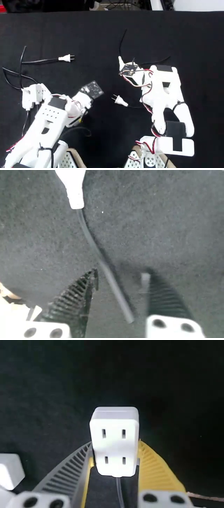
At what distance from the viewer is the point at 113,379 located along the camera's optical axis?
13.0 centimetres

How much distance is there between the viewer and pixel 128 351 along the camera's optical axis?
123mm

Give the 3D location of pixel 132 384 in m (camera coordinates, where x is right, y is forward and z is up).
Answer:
(0.019, 0.129, 0.031)

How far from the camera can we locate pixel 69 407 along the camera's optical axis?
14.1 cm

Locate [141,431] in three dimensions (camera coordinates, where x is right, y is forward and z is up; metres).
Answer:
(0.029, 0.140, -0.009)

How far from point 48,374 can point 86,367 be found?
34mm

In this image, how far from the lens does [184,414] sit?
0.13 metres

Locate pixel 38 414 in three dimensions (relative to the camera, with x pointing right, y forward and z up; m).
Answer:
(-0.065, 0.147, 0.007)

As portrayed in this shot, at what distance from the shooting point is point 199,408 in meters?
0.13

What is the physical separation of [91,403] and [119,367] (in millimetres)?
38

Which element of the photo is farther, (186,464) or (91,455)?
(186,464)

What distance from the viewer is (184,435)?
0.447 ft

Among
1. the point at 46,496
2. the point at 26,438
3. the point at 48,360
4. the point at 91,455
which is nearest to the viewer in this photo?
the point at 46,496

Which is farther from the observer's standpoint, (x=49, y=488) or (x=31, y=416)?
(x=31, y=416)

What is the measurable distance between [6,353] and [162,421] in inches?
5.67

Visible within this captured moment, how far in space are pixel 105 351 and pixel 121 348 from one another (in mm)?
13

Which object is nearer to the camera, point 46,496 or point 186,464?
point 46,496

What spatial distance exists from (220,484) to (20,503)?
0.534ft

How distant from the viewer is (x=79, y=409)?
14.1cm

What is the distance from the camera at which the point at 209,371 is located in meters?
0.12

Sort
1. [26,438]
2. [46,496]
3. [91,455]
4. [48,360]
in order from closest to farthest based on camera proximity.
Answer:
[46,496], [91,455], [48,360], [26,438]

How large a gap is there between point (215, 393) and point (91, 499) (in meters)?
0.15

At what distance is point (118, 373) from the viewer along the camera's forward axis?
0.420ft
